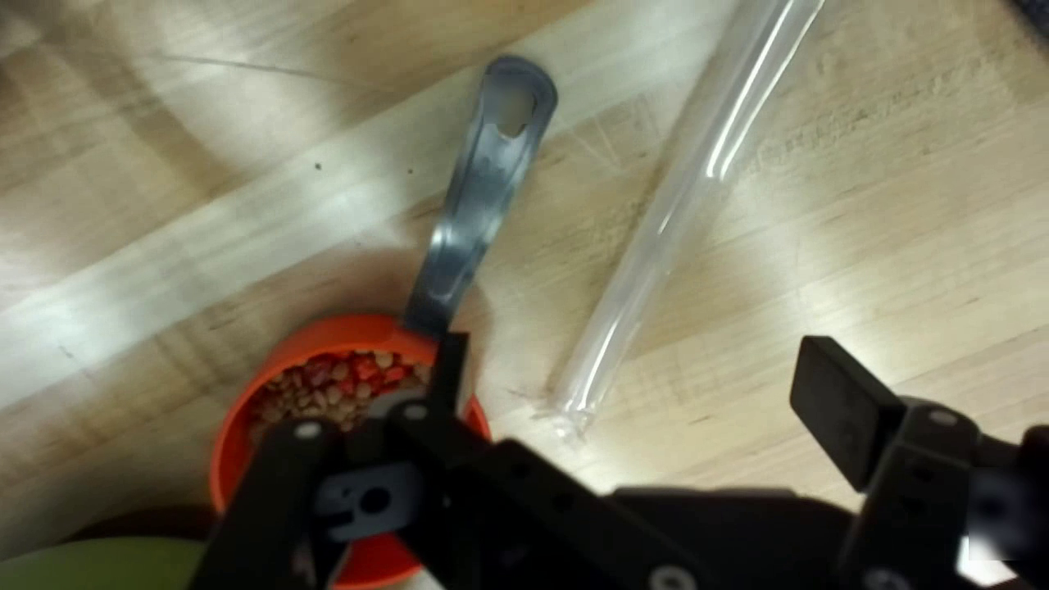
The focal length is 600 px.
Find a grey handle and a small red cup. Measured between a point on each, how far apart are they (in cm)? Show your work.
Grey handle: at (483, 197), depth ≈ 16.7 cm
Small red cup: at (344, 328), depth ≈ 17.7 cm
Offset in the image plane ≈ 5.6 cm
Depth offset = 17.7 − 16.7 = 1.0 cm
Straight-line distance = √(offset in the image plane² + depth offset²) = √(5.6² + 1.0²) = 5.7 cm
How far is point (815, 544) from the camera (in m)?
0.086
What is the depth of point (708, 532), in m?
0.088
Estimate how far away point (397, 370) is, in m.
0.185
